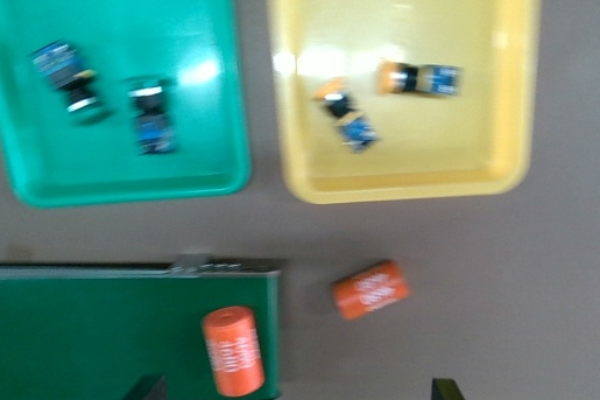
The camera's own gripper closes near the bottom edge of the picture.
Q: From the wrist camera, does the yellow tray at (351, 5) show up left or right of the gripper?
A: Right.
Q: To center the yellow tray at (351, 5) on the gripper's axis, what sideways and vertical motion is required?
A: 1.3 in right / 10.0 in up.
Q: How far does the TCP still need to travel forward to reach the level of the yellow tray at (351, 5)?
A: 13.3 in.
